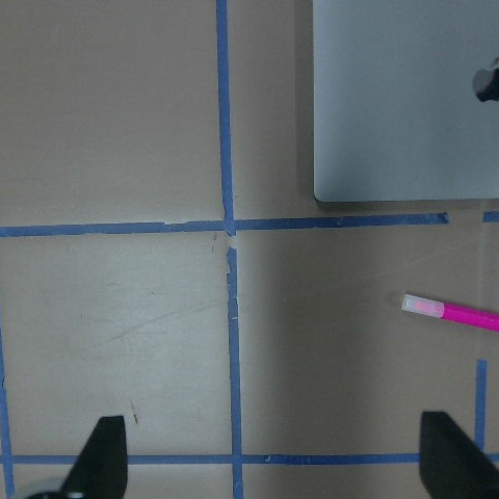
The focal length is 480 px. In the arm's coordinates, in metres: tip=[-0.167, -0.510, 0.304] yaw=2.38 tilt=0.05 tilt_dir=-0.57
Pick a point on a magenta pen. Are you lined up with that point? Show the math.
Magenta pen: pixel (482, 319)
Going straight down, the gripper lands at: (262, 273)
Gap right in the picture ~ 0.208 m
Gap up in the picture ~ -0.042 m
Picture right, in the arm's axes = (cos(yaw), sin(yaw)) = (cos(2.38), sin(2.38)) = (-0.724, 0.690)
Picture up, in the arm's axes = (-sin(yaw), cos(yaw)) = (-0.690, -0.724)
Move = gap right * picture right + gap up * picture up = 0.208 * (-0.724, 0.690) + (-0.042) * (-0.690, -0.724) = (-0.122, 0.174) m
New position = tip + move = (-0.167, -0.510) + (-0.122, 0.174) = (-0.289, -0.336) m
Length of the move = sqrt((-0.122)**2 + 0.174**2) = 0.213 m
Lined up (within 0.02 m)? 0.213 >= 0.02, so no
